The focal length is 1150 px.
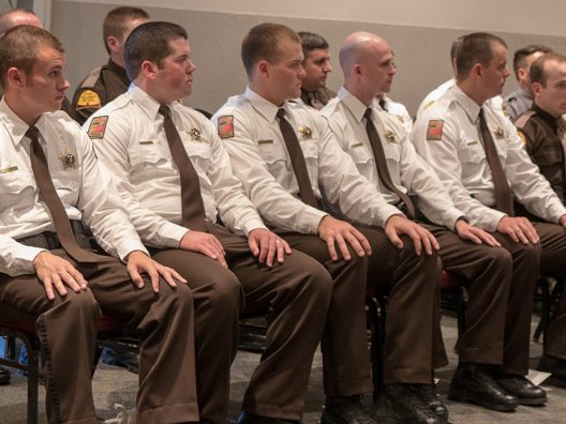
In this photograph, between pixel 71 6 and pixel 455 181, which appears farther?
pixel 71 6

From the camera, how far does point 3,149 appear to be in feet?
11.6

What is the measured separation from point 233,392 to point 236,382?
11 centimetres

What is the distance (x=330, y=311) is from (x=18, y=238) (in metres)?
1.05

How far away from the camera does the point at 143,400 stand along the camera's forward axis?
337 centimetres

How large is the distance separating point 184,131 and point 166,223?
15.4 inches

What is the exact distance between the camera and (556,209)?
4876mm

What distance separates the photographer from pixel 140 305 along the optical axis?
3.41 meters

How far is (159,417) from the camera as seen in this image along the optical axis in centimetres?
336

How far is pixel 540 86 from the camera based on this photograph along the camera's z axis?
5158mm

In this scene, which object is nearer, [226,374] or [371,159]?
[226,374]

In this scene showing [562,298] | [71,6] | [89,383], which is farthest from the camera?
[71,6]

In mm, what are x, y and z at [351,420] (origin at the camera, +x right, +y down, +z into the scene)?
(225, 687, 3829)

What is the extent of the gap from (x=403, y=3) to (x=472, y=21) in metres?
0.49

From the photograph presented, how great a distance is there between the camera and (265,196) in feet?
13.5

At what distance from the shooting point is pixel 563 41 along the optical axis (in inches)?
296

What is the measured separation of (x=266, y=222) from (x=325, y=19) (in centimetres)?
311

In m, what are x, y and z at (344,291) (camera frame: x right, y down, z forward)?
(0.21, 0.27, 3.89)

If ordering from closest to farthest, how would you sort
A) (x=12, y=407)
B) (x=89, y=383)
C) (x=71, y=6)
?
(x=89, y=383)
(x=12, y=407)
(x=71, y=6)

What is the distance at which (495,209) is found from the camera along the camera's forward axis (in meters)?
4.79

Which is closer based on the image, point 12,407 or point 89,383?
point 89,383

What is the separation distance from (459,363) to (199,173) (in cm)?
130

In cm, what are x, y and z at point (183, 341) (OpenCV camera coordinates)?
(-29, 37, 338)
